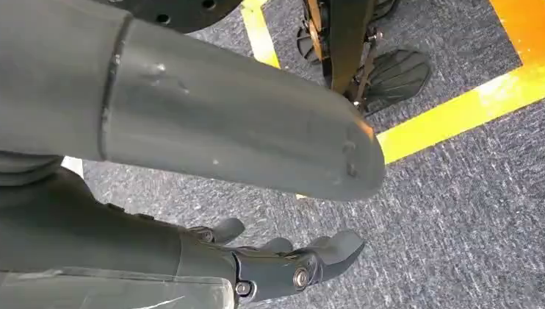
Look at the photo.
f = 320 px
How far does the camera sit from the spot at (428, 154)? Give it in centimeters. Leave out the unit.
58.9
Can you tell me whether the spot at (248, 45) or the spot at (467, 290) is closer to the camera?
spot at (467, 290)
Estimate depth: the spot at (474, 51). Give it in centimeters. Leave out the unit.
56.3
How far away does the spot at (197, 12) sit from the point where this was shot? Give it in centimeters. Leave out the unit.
22.9
